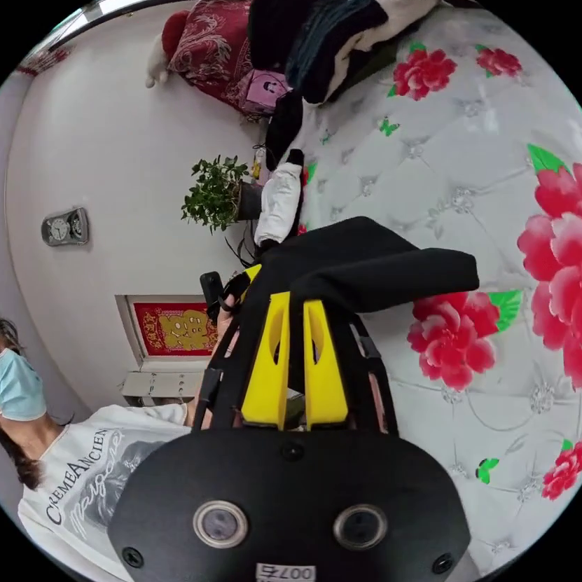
| depth separation the spot at <115, 257> to the spot at <120, 346> | 33.7 centimetres |
| 3D distance between the spot at <356, 440> and the spot at <115, 257> | 188.0 centimetres |
| depth at the spot at <356, 440> | 4.4 centimetres |
| the spot at <171, 161> camera depth | 108.3 centimetres |
| the spot at <288, 172>/the spot at <185, 153> closer to camera | the spot at <288, 172> |
| the spot at <185, 153> distance from the spot at <288, 172> | 106.7 centimetres |
| the spot at <224, 445> depth from viewpoint | 4.3 centimetres |
